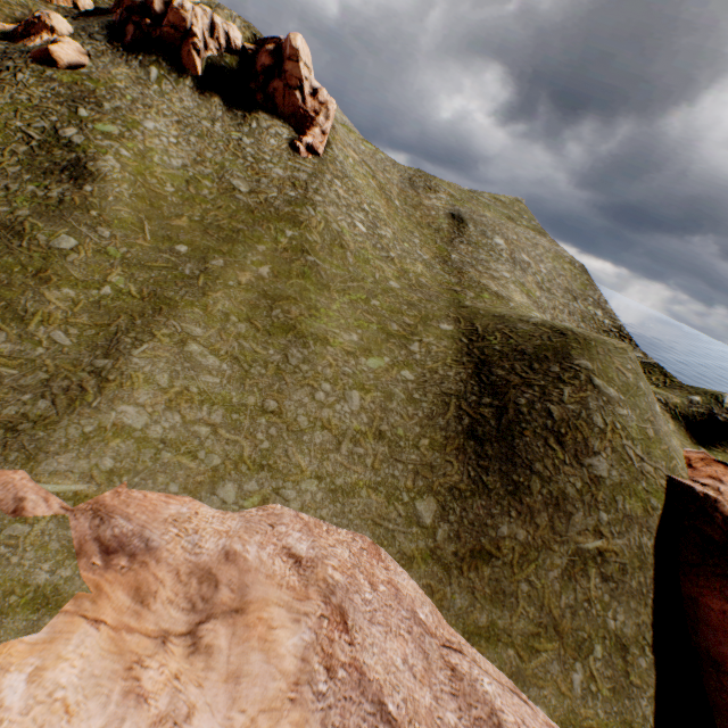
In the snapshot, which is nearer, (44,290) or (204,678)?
(204,678)

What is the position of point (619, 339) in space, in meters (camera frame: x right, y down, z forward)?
(34.25, -3.28, 48.81)

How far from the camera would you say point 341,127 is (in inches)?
2299

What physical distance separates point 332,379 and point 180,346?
8.93 meters

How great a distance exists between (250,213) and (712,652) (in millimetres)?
41127

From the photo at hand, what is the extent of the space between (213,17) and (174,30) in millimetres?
5204

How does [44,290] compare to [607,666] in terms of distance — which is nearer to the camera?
[607,666]

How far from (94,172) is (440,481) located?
1259 inches

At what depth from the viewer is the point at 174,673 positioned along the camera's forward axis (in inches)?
468

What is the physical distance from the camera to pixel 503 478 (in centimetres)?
2078

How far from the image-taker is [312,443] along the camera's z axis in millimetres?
19984

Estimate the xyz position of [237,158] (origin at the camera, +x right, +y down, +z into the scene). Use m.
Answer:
(-12.30, -19.92, 35.31)

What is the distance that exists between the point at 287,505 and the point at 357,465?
445cm

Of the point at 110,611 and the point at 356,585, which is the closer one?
the point at 110,611

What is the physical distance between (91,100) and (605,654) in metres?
52.5

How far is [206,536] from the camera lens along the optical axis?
48.3ft

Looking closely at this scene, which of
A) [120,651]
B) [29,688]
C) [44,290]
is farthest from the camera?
[44,290]

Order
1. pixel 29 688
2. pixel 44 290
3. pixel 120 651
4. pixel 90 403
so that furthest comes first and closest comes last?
pixel 44 290 > pixel 90 403 > pixel 120 651 > pixel 29 688

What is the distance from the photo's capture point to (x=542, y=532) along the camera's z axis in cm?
1945

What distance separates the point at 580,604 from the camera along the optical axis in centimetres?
1839

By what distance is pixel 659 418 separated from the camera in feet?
85.1

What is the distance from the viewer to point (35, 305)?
19578 mm

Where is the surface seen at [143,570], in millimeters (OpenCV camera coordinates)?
(-8201, 7692, 13562)
